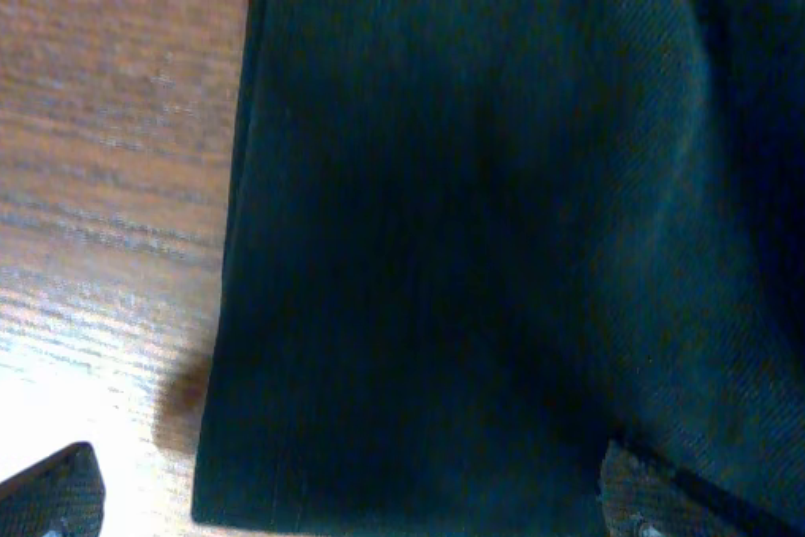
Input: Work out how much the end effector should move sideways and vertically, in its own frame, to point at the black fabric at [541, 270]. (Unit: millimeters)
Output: right 35 mm and up 33 mm
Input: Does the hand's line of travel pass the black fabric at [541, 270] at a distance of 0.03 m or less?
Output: no
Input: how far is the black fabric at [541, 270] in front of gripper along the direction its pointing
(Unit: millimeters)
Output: 16 mm
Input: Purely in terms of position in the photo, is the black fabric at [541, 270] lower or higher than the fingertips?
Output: higher
